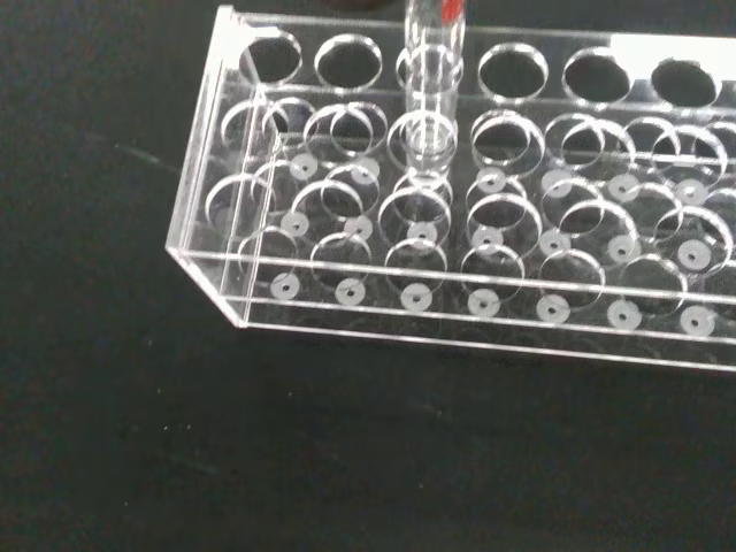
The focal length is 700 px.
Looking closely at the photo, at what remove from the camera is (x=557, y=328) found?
247mm

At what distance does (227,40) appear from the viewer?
8.27 inches

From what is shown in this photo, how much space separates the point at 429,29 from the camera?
18.3 centimetres

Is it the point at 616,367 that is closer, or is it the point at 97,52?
the point at 616,367

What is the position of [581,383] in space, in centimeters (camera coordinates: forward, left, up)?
(24.1, -7.2, -3.6)

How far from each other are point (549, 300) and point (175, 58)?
185 mm

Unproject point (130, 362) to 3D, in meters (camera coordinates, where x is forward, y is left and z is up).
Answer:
(0.253, 0.086, -0.031)

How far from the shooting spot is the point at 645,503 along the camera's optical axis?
227 mm

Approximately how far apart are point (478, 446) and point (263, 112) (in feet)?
0.428

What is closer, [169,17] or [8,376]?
[8,376]

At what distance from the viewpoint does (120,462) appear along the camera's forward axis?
0.241m

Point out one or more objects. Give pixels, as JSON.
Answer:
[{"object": "thin clear glass test tube", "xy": [431, 86]}]

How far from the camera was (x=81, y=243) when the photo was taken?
271 mm

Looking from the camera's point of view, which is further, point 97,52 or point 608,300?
point 97,52

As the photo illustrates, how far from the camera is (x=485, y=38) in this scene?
0.685 feet

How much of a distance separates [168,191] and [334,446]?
120 mm

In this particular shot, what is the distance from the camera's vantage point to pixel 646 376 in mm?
241

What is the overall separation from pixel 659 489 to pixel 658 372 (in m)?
0.039
